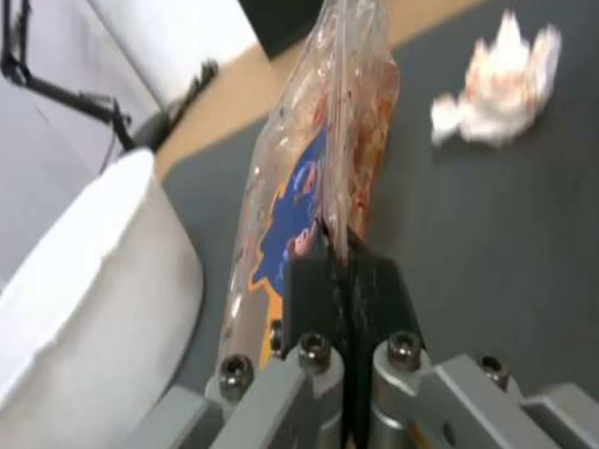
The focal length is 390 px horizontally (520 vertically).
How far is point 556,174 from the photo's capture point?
0.672ft

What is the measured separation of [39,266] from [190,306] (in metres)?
0.201

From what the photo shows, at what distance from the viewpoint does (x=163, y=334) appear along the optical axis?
0.290 m

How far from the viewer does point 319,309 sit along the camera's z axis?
0.104 m

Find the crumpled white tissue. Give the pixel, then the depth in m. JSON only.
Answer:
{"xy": [497, 92], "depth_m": 0.231}

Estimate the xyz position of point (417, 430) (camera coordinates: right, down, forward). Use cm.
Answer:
(2.6, 3.4, 8.4)

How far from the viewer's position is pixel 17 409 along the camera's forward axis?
23.7cm

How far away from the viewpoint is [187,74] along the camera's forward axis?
91.0cm

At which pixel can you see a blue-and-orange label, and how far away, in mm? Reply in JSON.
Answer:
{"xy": [314, 177], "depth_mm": 163}

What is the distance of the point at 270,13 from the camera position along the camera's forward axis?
59.5cm

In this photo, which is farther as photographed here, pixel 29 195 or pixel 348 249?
pixel 29 195

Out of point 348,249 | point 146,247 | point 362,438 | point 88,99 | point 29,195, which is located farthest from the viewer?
point 29,195

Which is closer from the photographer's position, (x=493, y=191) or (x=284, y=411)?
(x=284, y=411)

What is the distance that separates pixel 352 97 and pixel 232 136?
0.415m

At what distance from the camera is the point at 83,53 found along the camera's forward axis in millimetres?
921

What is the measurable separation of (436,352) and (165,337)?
197 millimetres

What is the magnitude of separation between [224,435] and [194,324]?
26.9 cm

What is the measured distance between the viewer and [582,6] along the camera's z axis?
10.42 inches

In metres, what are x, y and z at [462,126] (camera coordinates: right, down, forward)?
(0.100, -0.045, 0.243)
